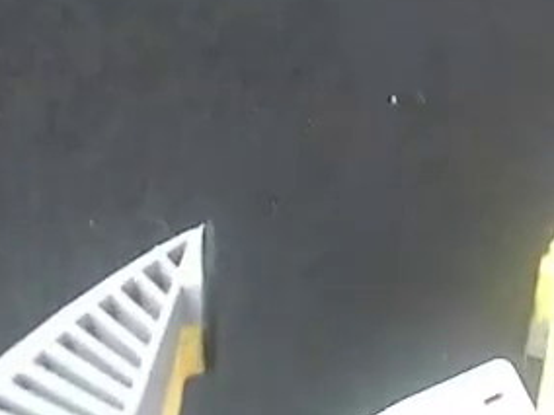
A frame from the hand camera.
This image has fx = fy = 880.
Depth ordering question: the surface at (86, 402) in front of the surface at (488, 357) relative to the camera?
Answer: yes
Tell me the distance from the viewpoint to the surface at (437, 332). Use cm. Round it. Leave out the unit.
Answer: 25
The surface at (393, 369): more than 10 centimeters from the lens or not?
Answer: yes
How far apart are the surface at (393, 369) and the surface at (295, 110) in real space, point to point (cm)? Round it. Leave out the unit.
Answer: 8
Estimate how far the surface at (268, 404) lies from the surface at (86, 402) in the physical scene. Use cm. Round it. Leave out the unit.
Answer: 15
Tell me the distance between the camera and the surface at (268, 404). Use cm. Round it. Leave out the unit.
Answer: 24
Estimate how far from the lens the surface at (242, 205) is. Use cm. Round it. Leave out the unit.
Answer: 26
